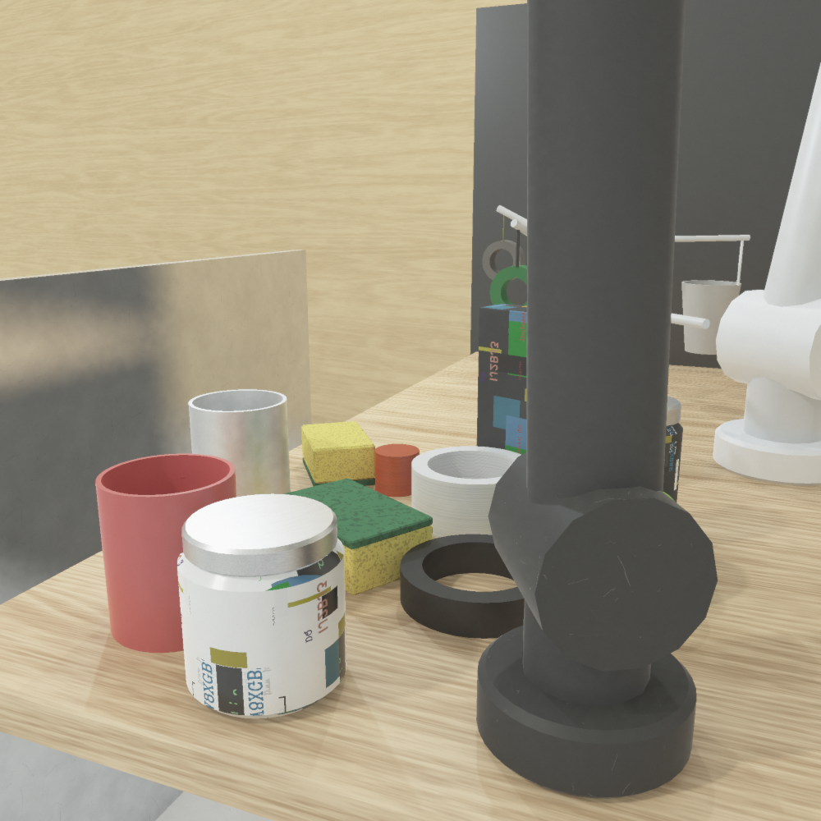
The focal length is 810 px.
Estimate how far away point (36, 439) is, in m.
1.000
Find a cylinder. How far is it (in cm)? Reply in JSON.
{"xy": [394, 469], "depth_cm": 72.6}
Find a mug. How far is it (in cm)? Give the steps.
Pixel: (245, 437)
Edge pixels: (191, 445), (287, 440)
Apparent span = √((287 − 191)² + (445 − 440)²) = 96 px
Physical span ≈ 8.0 cm
Depth = focal length × physical span ÷ apparent span = 810 × 8.0 ÷ 96 = 67.5 cm
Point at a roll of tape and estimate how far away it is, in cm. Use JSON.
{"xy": [456, 603], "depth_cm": 49.1}
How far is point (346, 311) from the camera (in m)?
3.382
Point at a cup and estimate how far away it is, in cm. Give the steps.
Pixel: (706, 307)
Edge pixels: (711, 281), (711, 354)
Apparent span = 354 − 281 = 73 px
Physical span ≈ 9.3 cm
Depth = focal length × physical span ÷ apparent span = 810 × 9.3 ÷ 73 = 103.2 cm
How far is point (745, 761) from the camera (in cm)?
38.4
